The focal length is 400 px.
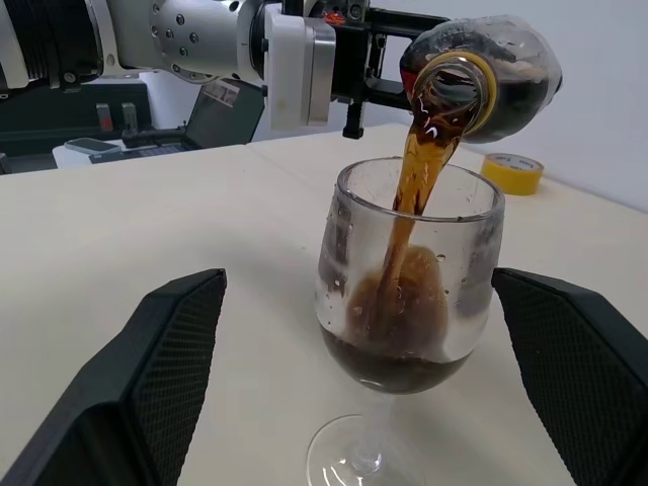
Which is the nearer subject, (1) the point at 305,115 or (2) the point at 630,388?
(2) the point at 630,388

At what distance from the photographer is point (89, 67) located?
0.238 m

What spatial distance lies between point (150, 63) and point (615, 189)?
2.104ft

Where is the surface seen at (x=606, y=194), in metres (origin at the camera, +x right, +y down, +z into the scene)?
(0.431, -0.076, 0.597)

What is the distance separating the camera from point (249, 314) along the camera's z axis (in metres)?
0.317

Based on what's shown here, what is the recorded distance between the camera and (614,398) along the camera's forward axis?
2.43 inches

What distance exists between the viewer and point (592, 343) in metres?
0.067

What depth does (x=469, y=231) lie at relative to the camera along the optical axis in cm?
12.5

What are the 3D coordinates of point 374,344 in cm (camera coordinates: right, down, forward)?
(1.9, 3.5, 14.2)

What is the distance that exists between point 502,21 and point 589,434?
0.124m

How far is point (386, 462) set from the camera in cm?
22.7

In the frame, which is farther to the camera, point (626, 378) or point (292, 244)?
point (292, 244)

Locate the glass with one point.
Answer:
(409, 294)

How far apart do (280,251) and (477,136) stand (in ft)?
0.901

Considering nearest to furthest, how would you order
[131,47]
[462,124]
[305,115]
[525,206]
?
[462,124], [305,115], [131,47], [525,206]

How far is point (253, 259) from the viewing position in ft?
1.249

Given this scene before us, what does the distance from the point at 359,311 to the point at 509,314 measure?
0.056m

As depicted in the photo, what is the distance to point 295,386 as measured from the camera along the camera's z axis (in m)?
0.264
